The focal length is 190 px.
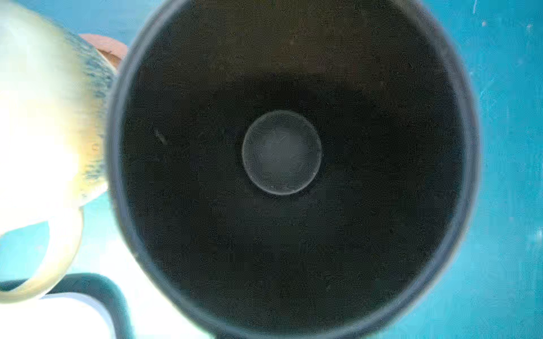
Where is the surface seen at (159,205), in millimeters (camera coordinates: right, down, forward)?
(-40, 16, 66)

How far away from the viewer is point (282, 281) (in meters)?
0.07

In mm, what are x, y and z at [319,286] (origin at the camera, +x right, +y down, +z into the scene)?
(17, 44, 70)

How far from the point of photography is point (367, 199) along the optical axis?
8.7 cm

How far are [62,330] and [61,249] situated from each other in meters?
0.12

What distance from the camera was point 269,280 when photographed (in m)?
0.07

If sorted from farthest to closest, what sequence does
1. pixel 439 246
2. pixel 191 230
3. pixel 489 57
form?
pixel 489 57 → pixel 191 230 → pixel 439 246

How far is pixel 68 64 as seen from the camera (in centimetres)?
7.9

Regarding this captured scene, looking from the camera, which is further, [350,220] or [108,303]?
[108,303]

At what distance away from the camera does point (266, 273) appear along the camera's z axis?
0.08m

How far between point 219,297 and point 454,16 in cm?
24.5

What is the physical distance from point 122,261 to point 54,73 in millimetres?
152

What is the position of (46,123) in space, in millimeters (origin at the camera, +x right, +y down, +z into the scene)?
(-87, -12, 73)

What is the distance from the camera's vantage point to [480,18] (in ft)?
0.52

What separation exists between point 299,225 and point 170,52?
91 millimetres

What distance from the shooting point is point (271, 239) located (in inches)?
3.73

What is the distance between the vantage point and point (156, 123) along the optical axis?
0.07 metres

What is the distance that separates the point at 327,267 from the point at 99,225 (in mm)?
187

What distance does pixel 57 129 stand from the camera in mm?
76

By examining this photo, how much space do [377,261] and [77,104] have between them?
0.434ft

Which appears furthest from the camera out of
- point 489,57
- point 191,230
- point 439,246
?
point 489,57

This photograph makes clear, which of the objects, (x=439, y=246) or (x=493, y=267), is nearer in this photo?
(x=439, y=246)
